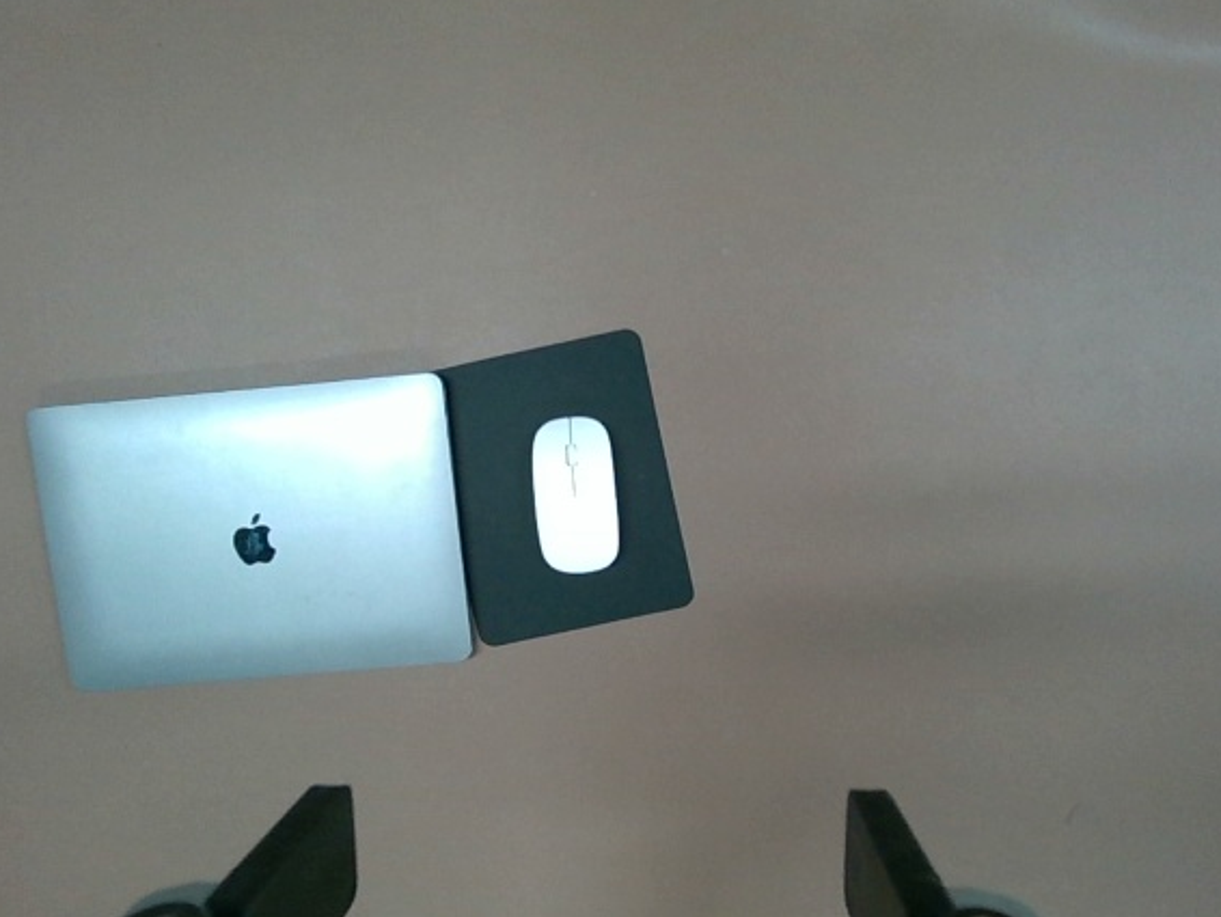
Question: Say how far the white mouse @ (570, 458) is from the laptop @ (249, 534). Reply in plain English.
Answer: Around 24.0 centimeters, point to point.

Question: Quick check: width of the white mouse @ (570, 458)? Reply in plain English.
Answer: Around 5.7 centimeters across.

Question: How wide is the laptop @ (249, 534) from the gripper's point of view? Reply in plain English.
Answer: Roughly 20.8 centimeters.

